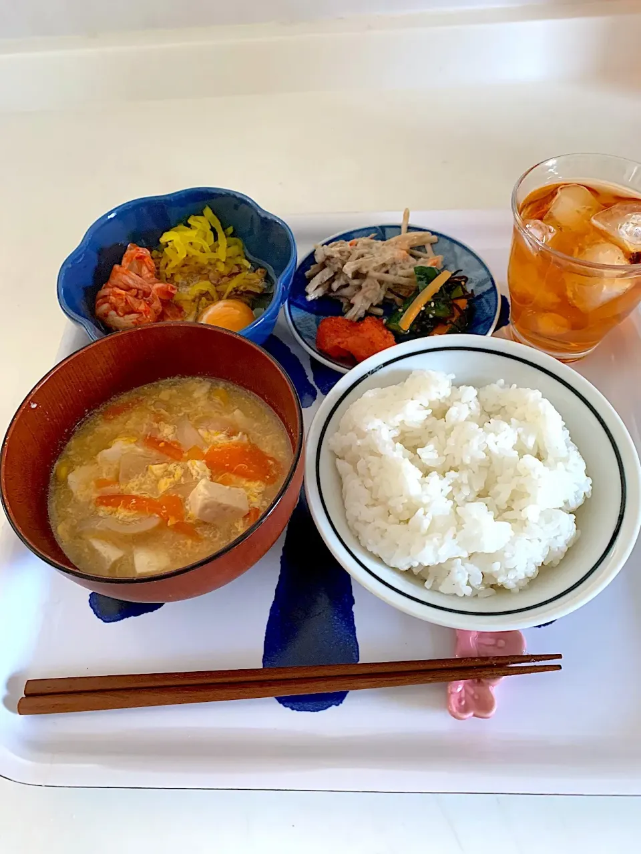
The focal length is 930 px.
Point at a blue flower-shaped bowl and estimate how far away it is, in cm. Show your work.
Position in the image: (147, 233)
Endpoints: (63, 264), (292, 235)
Span in pixels = sqrt((292 - 63)**2 + (264 - 235)**2) = 231 px
Physical span ~ 12.3 cm
Depth = focal length * physical span / span in pixels = 930 * 12.3 / 231 = 49.5 cm
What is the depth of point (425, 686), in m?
0.383
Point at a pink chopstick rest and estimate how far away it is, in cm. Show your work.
Position in the image: (479, 688)
Endpoints: (459, 720), (497, 632)
Span in pixels = sqrt((497 - 459)**2 + (720 - 632)**2) = 96 px
Physical span ~ 3.9 cm
Depth = focal length * physical span / span in pixels = 930 * 3.9 / 96 = 37.8 cm
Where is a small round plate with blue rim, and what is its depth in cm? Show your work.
Position in the image: (329, 307)
Endpoints: (284, 308), (491, 274)
Span in pixels = sqrt((491 - 284)**2 + (308 - 274)**2) = 210 px
Physical span ~ 11.2 cm
Depth = focal length * physical span / span in pixels = 930 * 11.2 / 210 = 49.6 cm
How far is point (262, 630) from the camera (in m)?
0.398
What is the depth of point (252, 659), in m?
0.392
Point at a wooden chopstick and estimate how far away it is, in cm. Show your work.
Position in the image: (257, 690)
Endpoints: (18, 707), (556, 668)
Span in pixels = sqrt((556 - 18)**2 + (707 - 668)**2) = 539 px
Physical span ~ 21.8 cm
Depth = focal length * physical span / span in pixels = 930 * 21.8 / 539 = 37.6 cm
